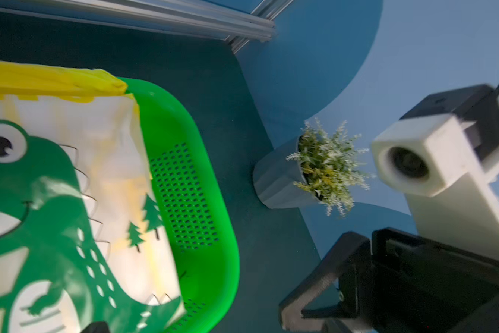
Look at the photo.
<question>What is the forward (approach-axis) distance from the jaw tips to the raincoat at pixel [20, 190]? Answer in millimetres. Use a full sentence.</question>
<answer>The approach depth from the fingertips to the raincoat at pixel [20, 190] is about 89 mm.</answer>
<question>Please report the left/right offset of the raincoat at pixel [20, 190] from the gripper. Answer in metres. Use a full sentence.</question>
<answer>The TCP must translate sideways to align with the raincoat at pixel [20, 190], by 0.140 m left.</answer>
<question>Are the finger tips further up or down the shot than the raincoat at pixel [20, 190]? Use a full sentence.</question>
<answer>In the shot, the finger tips appear further down.</answer>
